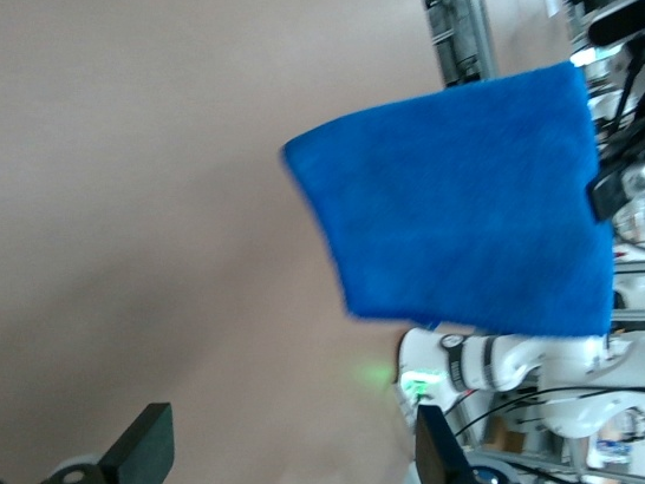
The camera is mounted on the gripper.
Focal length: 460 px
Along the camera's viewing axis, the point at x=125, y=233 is 54.4 cm out.
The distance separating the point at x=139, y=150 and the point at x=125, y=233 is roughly 10.7 cm.
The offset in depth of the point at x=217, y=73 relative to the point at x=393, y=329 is -33.6 cm.
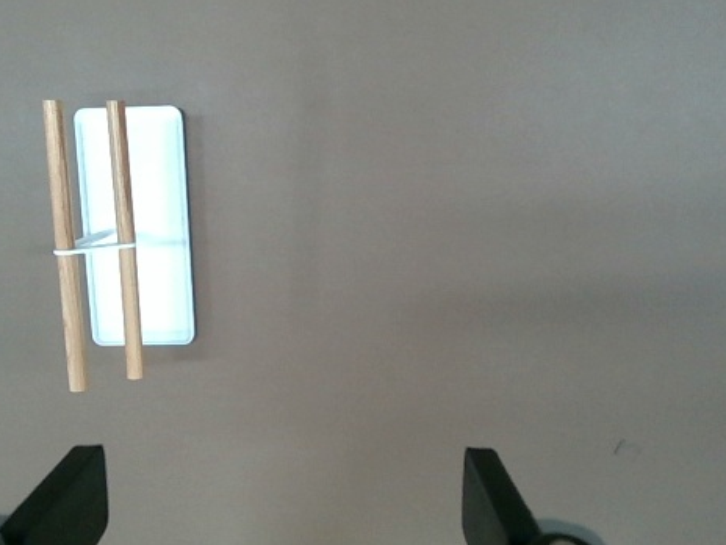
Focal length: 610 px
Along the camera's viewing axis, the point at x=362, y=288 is 62.5 cm out.
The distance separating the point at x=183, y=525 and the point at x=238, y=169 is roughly 39.5 cm.
